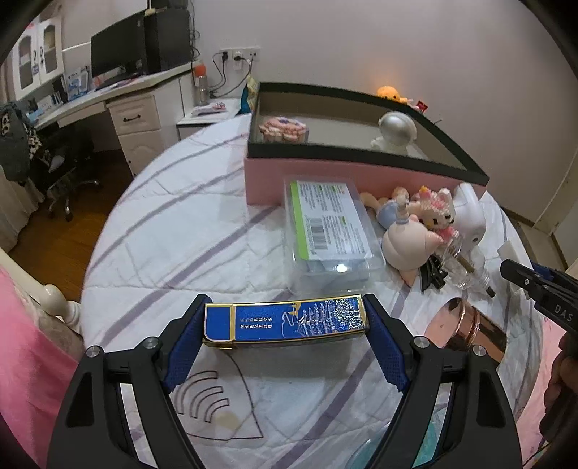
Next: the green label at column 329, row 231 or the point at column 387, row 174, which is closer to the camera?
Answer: The nearer one is the green label at column 329, row 231.
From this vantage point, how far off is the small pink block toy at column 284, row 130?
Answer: 23.2 centimetres, roughly.
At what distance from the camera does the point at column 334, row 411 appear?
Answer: It's roughly 9.3 centimetres from the lens.
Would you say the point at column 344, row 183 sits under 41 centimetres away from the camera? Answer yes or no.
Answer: Yes
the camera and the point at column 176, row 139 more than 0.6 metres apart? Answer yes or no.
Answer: Yes
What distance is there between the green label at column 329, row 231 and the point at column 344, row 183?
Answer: That's roughly 5.5 centimetres.
